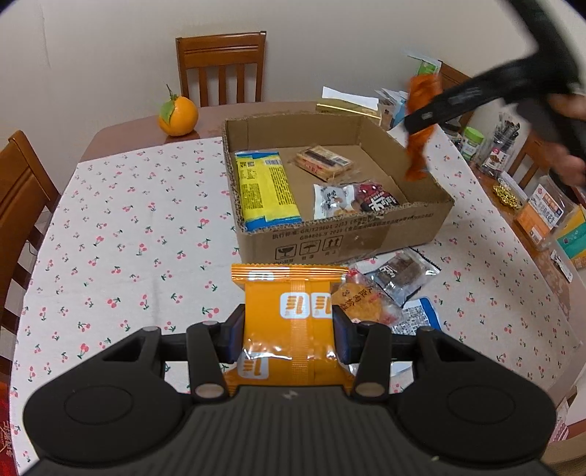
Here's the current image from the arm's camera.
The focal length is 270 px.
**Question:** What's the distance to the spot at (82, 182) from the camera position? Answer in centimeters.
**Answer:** about 37.4 centimeters

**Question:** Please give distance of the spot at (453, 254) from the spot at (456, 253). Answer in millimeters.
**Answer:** about 8 millimeters

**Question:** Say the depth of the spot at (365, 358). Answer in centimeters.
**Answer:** about 7.5 centimeters

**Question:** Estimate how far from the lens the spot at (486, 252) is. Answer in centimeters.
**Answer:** about 34.2 centimeters

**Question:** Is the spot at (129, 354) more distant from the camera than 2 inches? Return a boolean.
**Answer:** true

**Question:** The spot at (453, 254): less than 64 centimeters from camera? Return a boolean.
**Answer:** true

